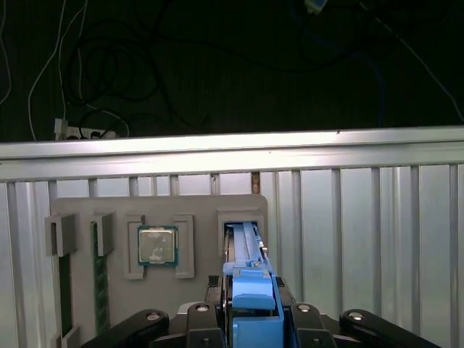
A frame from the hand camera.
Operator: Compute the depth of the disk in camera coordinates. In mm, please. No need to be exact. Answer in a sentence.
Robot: The disk sits about 127 mm away.
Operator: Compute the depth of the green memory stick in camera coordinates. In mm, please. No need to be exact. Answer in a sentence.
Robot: The green memory stick sits about 259 mm away.
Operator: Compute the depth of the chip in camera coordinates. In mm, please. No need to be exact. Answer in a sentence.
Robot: The chip sits about 262 mm away.
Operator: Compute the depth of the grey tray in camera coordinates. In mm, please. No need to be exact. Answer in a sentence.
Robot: The grey tray sits about 273 mm away.
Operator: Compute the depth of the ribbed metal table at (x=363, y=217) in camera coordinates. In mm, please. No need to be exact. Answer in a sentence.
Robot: The ribbed metal table sits about 287 mm away.
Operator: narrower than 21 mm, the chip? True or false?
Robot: false
